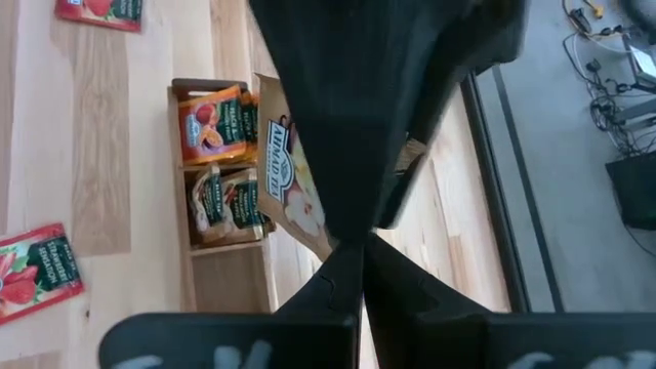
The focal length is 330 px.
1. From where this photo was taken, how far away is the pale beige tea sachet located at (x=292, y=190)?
13.2 centimeters
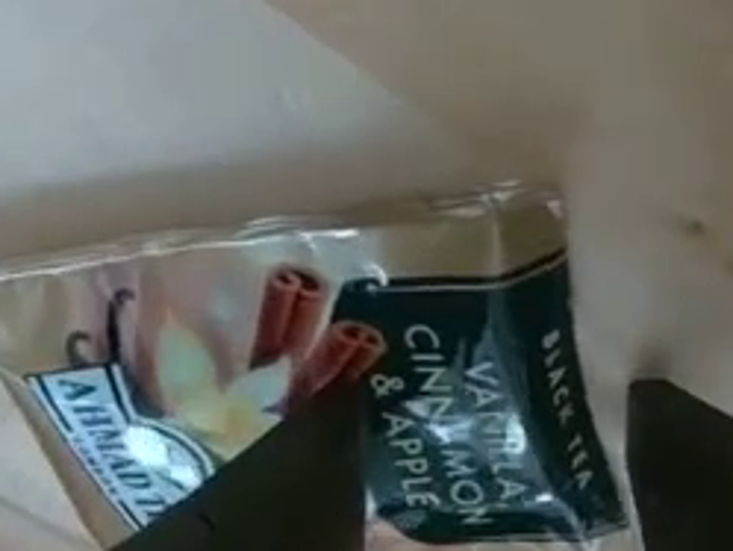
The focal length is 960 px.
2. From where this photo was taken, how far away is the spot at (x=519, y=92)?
8.6 centimeters
